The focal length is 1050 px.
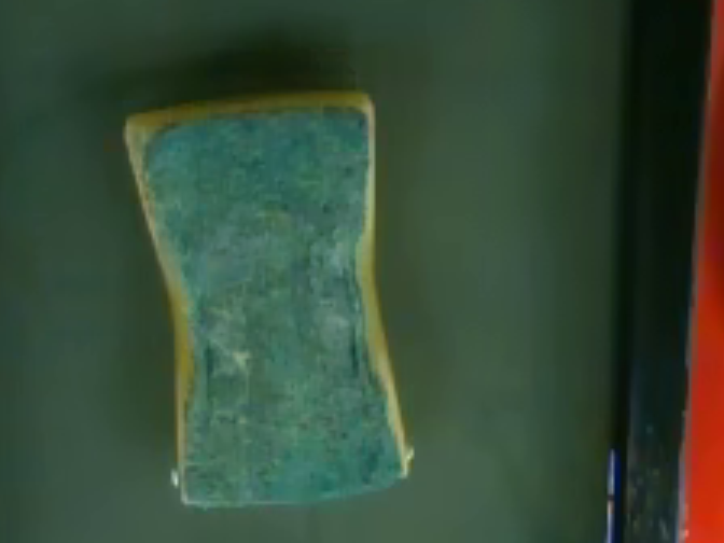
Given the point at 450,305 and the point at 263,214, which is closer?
the point at 263,214

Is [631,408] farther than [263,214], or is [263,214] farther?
[631,408]

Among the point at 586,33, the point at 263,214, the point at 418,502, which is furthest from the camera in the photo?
the point at 418,502

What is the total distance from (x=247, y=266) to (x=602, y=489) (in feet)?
0.387

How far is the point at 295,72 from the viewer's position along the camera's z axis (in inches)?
10.20

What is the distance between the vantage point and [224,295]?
0.796ft

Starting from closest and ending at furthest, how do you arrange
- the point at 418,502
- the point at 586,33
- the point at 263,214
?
the point at 263,214 → the point at 586,33 → the point at 418,502

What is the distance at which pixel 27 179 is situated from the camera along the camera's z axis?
0.260m

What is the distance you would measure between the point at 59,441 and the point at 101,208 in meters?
0.060

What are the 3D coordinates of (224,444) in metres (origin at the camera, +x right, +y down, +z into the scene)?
(-0.031, 0.041, 0.249)

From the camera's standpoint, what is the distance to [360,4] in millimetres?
257

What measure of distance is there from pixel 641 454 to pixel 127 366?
0.439 feet

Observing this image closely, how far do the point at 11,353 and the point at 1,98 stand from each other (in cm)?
6.2

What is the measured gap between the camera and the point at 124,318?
10.54 inches

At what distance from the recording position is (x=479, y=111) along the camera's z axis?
26.3 cm

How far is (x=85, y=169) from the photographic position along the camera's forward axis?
0.260 metres

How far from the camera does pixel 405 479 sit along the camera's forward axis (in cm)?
28.0

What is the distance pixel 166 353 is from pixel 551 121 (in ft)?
0.372

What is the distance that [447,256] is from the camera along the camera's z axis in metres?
0.270

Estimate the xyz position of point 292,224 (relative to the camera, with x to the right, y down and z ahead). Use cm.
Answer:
(-1.5, -1.0, 24.0)

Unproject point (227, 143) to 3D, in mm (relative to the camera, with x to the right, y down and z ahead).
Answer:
(-29, -28, 236)
